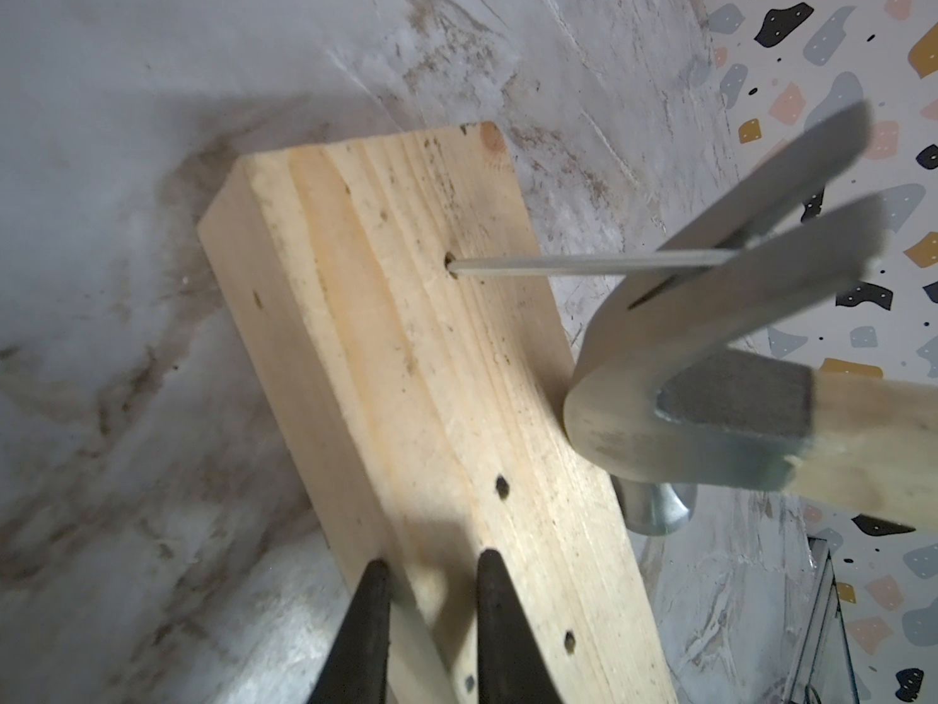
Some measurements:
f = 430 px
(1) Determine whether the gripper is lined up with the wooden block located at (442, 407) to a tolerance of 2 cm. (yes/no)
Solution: No.
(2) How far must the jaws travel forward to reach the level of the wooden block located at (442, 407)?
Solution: Roughly 16 mm.
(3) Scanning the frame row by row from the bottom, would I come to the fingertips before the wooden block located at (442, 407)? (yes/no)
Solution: Yes.
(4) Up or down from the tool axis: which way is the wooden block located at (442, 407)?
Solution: Up.
